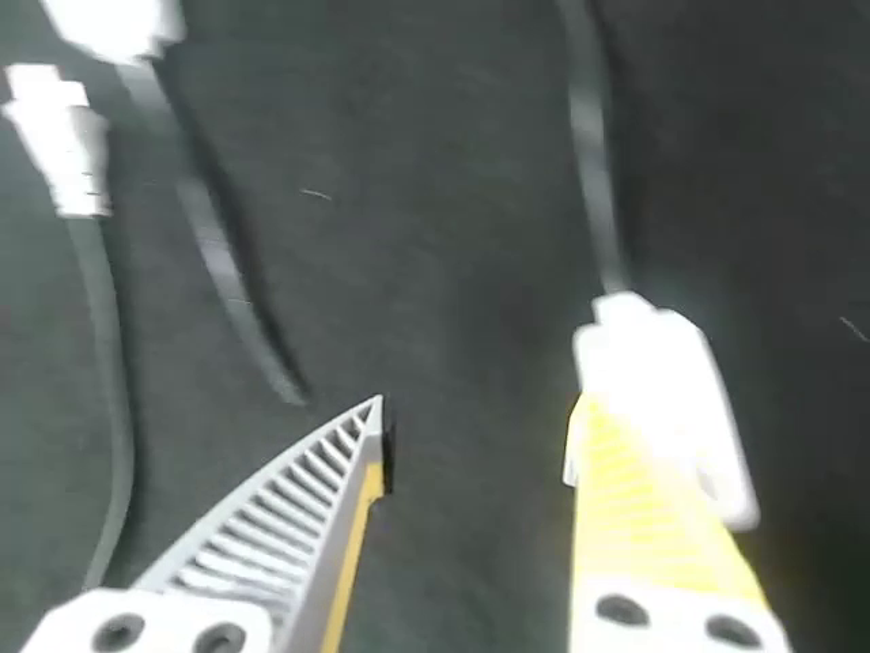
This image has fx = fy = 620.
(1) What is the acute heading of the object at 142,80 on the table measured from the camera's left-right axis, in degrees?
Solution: 62°.
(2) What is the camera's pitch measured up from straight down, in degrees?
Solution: 14°.
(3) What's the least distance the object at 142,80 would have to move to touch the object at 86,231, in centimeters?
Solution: 3.1 centimeters.
